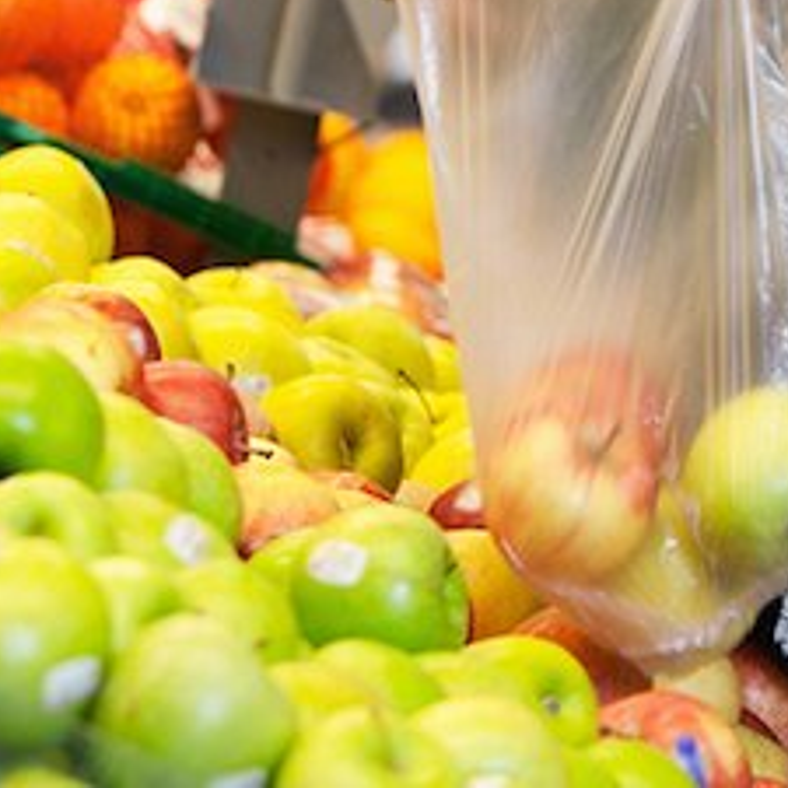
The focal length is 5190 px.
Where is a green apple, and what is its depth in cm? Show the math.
Position in the image: (29, 649)
Endpoints: (12, 754), (47, 541)
Apparent size = √((47 − 12)² + (754 − 541)²) = 216 px
Physical size ≈ 6.5 cm
Depth = focal length × physical size ÷ apparent size = 5190 × 6.5 ÷ 216 = 156.2 cm
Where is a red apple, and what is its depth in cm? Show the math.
Position in the image: (579, 467)
Endpoints: (544, 583), (611, 351)
Apparent size = √((611 − 544)² + (583 − 351)²) = 241 px
Physical size ≈ 8.4 cm
Depth = focal length × physical size ÷ apparent size = 5190 × 8.4 ÷ 241 = 180.9 cm
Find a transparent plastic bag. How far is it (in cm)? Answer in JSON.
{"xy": [653, 236], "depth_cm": 185.6}
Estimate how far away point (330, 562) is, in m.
1.779
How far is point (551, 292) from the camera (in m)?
1.861
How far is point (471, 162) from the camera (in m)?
1.900
